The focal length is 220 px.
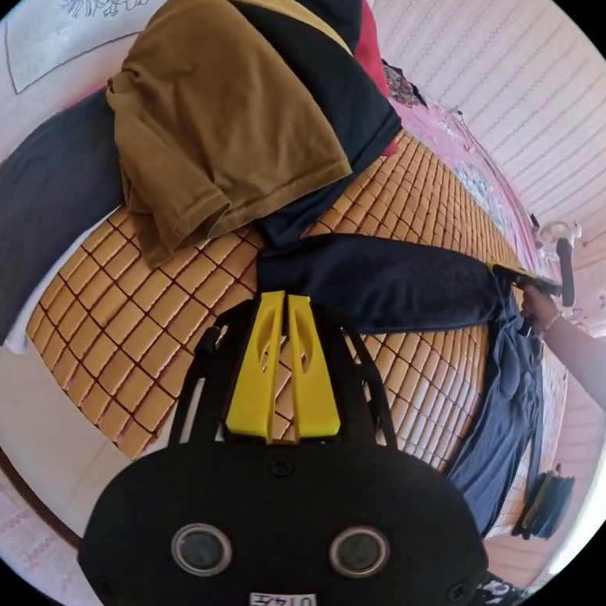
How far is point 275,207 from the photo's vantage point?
19.9cm

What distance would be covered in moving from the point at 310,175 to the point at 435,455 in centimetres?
38.5

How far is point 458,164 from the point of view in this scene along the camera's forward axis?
0.550 meters

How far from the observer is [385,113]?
178 mm

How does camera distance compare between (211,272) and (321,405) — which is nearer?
(321,405)

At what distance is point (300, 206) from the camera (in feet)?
0.707

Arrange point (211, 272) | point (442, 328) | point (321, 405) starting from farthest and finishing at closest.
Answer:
1. point (442, 328)
2. point (211, 272)
3. point (321, 405)

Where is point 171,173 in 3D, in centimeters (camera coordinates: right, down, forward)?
(-11.2, -11.0, 14.7)

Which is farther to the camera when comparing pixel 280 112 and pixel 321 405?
pixel 280 112

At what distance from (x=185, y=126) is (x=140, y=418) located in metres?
0.273

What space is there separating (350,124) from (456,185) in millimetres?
499

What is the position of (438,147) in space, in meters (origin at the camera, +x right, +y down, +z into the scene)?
(0.445, -0.492, 0.524)

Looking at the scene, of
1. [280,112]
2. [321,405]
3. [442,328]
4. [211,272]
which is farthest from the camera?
[442,328]

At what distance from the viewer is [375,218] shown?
0.302 metres

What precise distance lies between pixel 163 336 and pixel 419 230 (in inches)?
15.40

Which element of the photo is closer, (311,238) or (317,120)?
(317,120)

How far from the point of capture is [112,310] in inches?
6.32

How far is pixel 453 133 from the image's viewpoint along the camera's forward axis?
27.20 inches

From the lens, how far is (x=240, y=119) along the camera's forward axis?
5.71 inches

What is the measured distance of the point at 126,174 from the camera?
0.507ft

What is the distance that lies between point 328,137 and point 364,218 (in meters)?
0.150

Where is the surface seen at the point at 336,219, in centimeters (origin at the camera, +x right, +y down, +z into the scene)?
(4.4, -10.8, 27.3)

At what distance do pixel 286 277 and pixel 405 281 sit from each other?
0.540 feet
